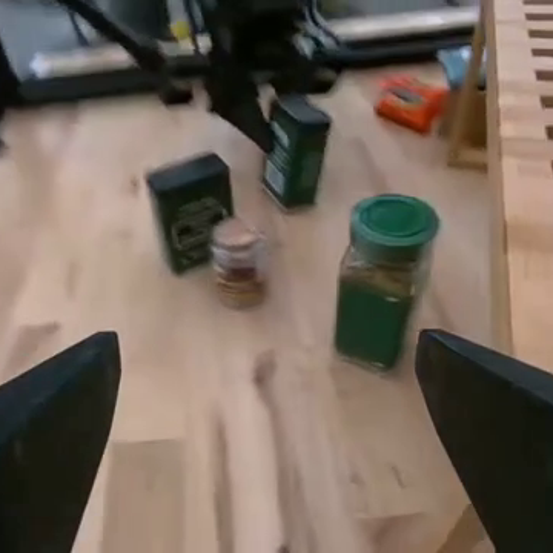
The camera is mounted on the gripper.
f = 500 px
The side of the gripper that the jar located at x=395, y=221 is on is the right.
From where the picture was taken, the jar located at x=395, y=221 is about 10 inches away.
